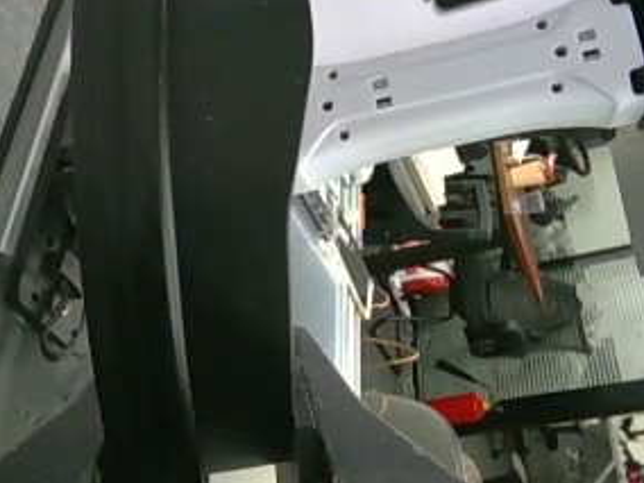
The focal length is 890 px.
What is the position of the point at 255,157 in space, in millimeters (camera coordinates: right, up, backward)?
(-7, 9, -95)

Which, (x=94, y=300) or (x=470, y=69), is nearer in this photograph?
(x=94, y=300)

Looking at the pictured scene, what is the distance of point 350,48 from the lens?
0.862m

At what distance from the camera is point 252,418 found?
101 mm

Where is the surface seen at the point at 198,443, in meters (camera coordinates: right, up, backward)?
(-0.014, -0.023, -0.100)

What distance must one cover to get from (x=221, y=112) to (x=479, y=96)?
0.384m

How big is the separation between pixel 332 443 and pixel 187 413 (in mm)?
16

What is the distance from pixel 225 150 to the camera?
0.308ft

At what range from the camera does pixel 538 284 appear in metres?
3.228

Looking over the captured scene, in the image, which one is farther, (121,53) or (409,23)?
(409,23)

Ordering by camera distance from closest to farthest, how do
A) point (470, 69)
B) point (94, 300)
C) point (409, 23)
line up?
point (94, 300), point (470, 69), point (409, 23)

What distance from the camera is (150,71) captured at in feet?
0.276

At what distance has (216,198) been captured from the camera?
9.3 centimetres

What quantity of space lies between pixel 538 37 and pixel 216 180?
0.397 meters

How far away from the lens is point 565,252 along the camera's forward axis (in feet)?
10.573

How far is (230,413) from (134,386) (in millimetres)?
17

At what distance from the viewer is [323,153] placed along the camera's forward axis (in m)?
0.484

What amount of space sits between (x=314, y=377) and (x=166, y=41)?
49 mm

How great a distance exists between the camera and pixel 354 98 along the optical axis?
478mm

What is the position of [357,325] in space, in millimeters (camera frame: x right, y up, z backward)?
(40, -102, -1094)

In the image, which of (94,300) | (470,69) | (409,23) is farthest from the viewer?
(409,23)
